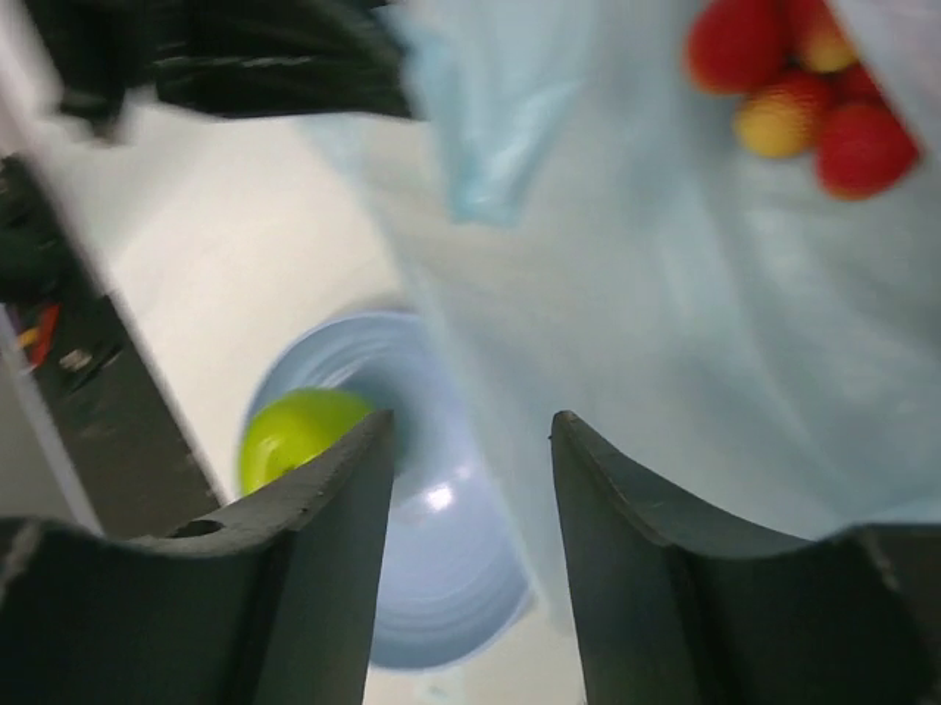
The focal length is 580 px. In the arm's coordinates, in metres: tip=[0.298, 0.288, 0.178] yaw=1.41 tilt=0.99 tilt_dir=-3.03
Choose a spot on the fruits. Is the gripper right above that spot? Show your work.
Fruits: at (300, 435)
Spot straight below the gripper: (587, 394)
Offset right in the picture ≈ -0.127 m
Offset up in the picture ≈ -0.019 m
Picture right, in the arm's axes = (cos(yaw), sin(yaw)) = (cos(1.41), sin(1.41)) = (0.160, 0.987)
Picture up, in the arm's axes = (-sin(yaw), cos(yaw)) = (-0.987, 0.160)
Move = offset right × picture right + offset up × picture up = -0.127 × (0.160, 0.987) + (-0.019) × (-0.987, 0.160) = (-0.002, -0.128) m
Goal = tip + move = (0.298, 0.288) + (-0.002, -0.128) = (0.296, 0.160) m
Distance to move = √((-0.002)² + (-0.128)²) = 0.128 m
Lined up (within 0.02 m)? 0.128 ≥ 0.02, so no
